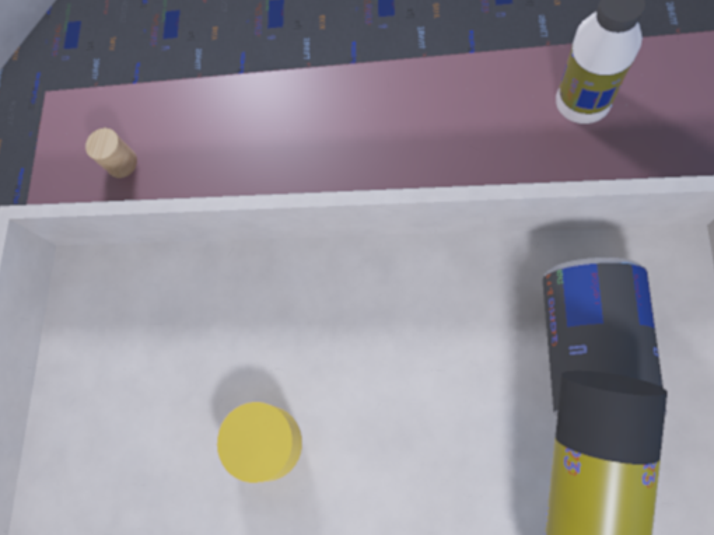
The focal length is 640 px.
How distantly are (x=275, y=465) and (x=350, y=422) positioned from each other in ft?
0.242

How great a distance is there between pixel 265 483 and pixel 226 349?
0.116 metres

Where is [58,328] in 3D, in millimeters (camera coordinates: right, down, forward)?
(-274, 56, 573)

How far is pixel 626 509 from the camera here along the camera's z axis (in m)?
0.375

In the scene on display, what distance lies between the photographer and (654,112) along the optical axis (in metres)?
0.568

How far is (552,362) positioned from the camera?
472 millimetres

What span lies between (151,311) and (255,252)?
10.7 centimetres

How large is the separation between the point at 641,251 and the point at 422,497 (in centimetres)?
26.6

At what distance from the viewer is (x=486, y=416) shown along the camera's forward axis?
50.9 centimetres

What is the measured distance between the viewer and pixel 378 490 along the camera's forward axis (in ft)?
1.647

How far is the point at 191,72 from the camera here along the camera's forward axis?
1.564 meters

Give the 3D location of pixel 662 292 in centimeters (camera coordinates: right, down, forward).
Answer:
(24.3, 1.9, 52.0)

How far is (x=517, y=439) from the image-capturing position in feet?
1.645

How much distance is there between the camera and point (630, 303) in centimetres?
45.1

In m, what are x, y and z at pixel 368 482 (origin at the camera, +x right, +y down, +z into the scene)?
(0.009, 0.168, 0.504)

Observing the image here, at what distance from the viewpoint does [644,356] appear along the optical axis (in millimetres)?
442

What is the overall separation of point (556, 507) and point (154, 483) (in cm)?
31.6
